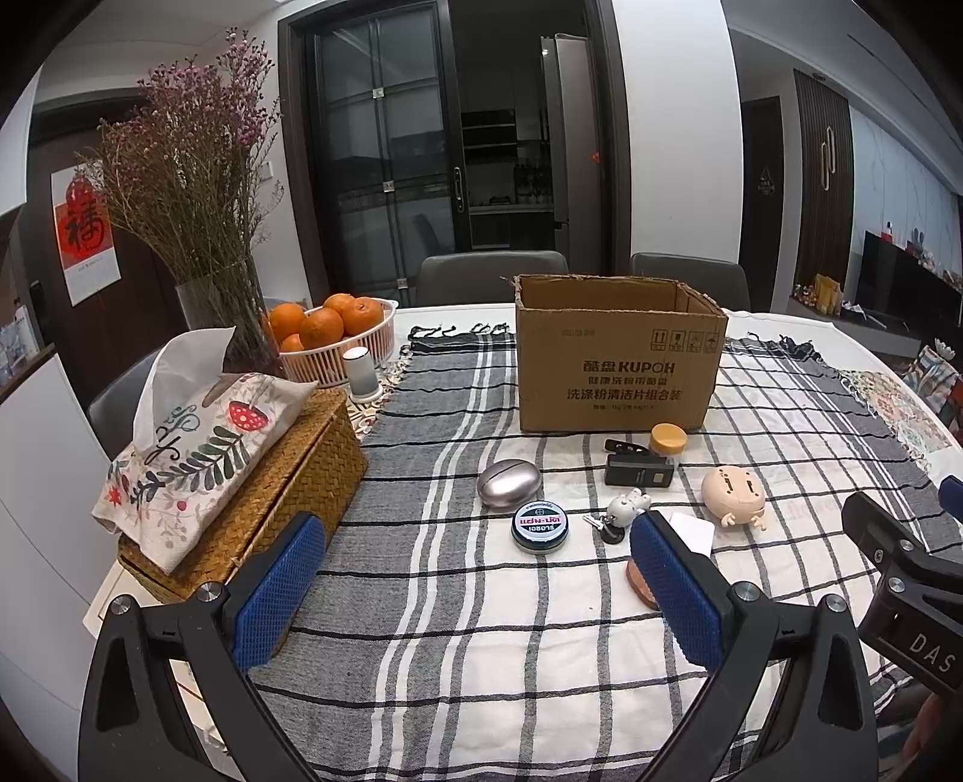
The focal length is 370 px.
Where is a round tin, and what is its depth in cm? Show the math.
Location: (540, 525)
Edge pixels: (510, 526), (569, 526)
Apparent span = 569 - 510 = 59 px
True span ≈ 4.9 cm
Depth = focal length · true span / apparent span = 370 · 4.9 / 59 = 30.7 cm
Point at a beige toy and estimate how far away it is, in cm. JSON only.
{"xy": [733, 497], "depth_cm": 26.7}
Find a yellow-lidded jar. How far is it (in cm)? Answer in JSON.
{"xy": [668, 441], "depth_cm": 33.7}
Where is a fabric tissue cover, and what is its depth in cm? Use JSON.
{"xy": [193, 446], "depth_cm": 22.0}
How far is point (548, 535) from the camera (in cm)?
28.8
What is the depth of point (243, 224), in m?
0.35
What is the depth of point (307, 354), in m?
0.52
